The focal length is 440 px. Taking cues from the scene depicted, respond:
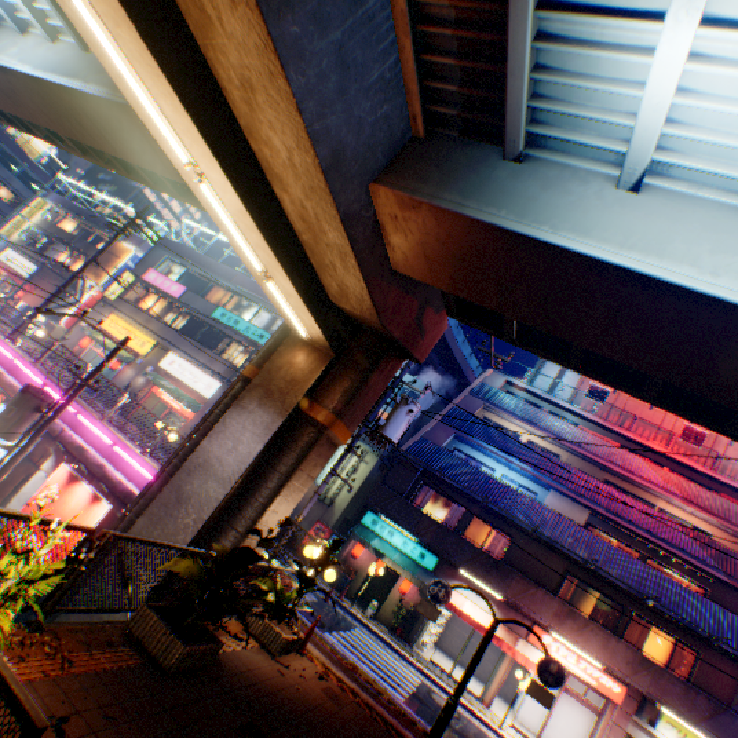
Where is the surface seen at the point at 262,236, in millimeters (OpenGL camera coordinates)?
(-1841, 2297, -8008)

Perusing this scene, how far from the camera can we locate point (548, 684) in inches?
317

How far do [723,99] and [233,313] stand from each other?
30.2 m

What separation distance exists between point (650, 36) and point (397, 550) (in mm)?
20856

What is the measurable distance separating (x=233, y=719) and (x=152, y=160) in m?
12.8

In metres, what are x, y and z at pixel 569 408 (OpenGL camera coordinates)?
(13.09, -2.61, -27.81)

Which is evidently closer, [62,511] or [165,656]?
[165,656]

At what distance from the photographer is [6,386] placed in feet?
57.4

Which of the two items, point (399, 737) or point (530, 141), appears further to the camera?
point (399, 737)

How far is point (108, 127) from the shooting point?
12416 mm

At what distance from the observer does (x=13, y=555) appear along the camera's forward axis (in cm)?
408

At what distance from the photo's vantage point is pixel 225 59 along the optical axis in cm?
585

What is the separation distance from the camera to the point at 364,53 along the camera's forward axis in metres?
6.18

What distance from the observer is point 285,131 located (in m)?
6.25

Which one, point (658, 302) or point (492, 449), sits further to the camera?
point (492, 449)

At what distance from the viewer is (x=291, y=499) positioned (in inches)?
436

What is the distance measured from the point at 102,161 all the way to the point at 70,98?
8860 mm

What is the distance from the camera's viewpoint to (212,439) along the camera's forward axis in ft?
36.2

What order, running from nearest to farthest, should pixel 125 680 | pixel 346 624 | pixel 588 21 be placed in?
pixel 588 21 < pixel 125 680 < pixel 346 624

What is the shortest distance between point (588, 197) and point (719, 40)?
198 cm

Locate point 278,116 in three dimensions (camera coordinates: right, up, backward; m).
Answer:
(-1.16, 3.29, -6.08)

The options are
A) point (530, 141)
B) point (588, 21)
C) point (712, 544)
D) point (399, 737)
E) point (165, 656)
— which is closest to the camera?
point (588, 21)

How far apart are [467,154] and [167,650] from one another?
8.74 m
